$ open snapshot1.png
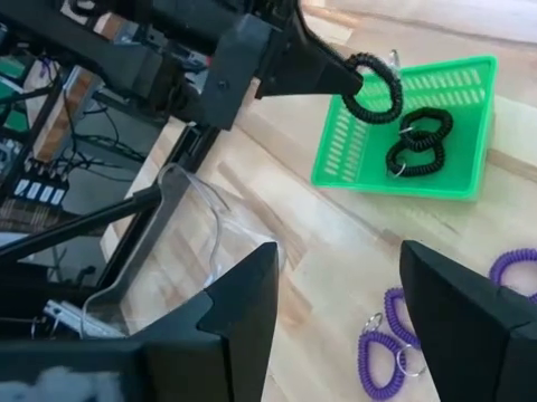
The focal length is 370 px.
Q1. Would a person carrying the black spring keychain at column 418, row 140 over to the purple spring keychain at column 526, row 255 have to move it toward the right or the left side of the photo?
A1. right

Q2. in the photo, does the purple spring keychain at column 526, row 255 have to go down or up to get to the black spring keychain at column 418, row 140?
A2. up

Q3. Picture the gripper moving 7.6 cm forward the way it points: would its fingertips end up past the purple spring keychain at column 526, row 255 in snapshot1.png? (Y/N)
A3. N

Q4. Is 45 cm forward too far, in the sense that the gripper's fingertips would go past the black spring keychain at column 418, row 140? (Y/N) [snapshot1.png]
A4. Y

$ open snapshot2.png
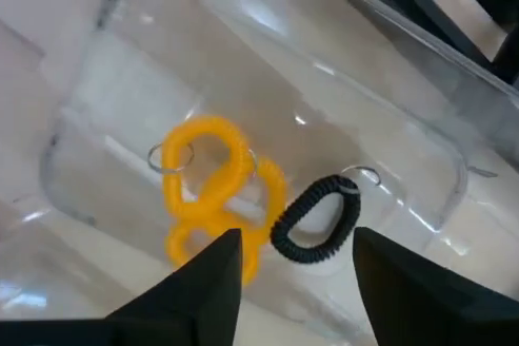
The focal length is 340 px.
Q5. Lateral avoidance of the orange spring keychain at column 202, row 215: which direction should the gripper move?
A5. right

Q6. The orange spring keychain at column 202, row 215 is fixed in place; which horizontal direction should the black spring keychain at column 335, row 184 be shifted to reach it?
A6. left

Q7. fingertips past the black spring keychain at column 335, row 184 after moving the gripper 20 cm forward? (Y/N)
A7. Y

